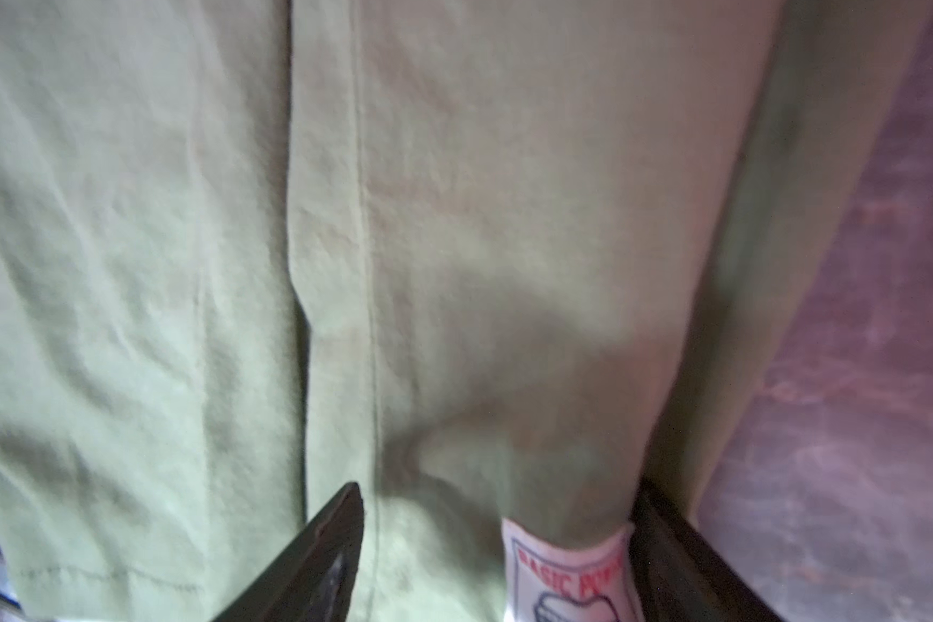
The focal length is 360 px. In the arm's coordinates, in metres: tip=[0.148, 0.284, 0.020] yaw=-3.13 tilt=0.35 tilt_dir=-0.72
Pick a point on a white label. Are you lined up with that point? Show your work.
White label: pixel (572, 574)
Going straight down, the gripper lands at: (486, 500)
Gap right in the image ≈ 0.023 m
Gap up in the image ≈ -0.005 m
Image right, in the arm's axes = (cos(yaw), sin(yaw)) = (cos(-3.13), sin(-3.13)) = (-1.000, -0.012)
Image up, in the arm's axes = (-sin(yaw), cos(yaw)) = (0.012, -1.000)
Move = gap right · image right + gap up · image up = 0.023 · (-1.000, -0.012) + (-0.005) · (0.012, -1.000) = (-0.023, 0.005) m
Target = tip + move = (0.148, 0.284) + (-0.023, 0.005) = (0.125, 0.289) m
Distance to move = √((-0.023)² + 0.005²) = 0.024 m
Lined up (within 0.02 m)? 0.024 ≥ 0.02, so no
